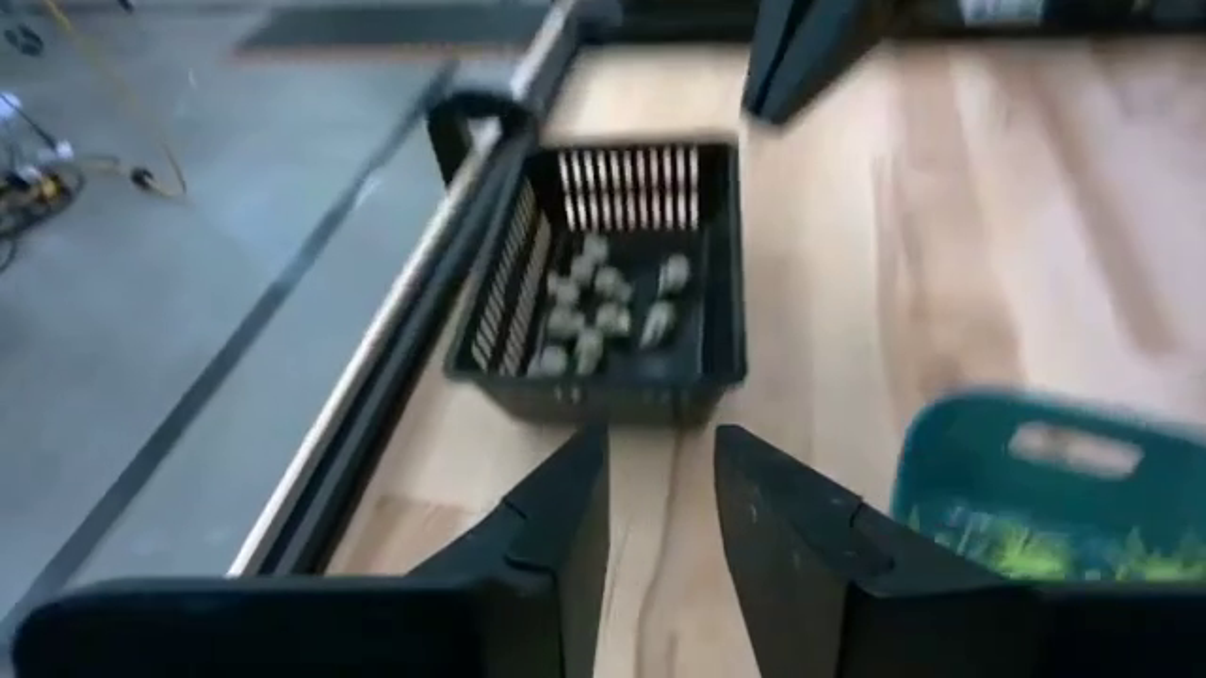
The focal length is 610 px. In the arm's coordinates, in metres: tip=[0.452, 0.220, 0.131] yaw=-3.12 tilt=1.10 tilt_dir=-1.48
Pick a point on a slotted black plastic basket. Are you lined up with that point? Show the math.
Slotted black plastic basket: pixel (647, 194)
Spot straight below the gripper: (695, 663)
Gap right in the picture: about -0.003 m
Gap up in the picture: about 0.221 m
Picture right, in the arm's axes = (cos(yaw), sin(yaw)) = (cos(-3.12), sin(-3.12)) = (-1.000, -0.022)
Picture up, in the arm's axes = (-sin(yaw), cos(yaw)) = (0.022, -1.000)
Move = gap right * picture right + gap up * picture up = -0.003 * (-1.000, -0.022) + 0.221 * (0.022, -1.000) = (0.008, -0.221) m
Target = tip + move = (0.452, 0.220) + (0.008, -0.221) = (0.460, -0.001) m
Distance to move = sqrt(0.008^2 + (-0.221)^2) = 0.221 m
Lined up (within 0.02 m)? 0.221 >= 0.02, so no
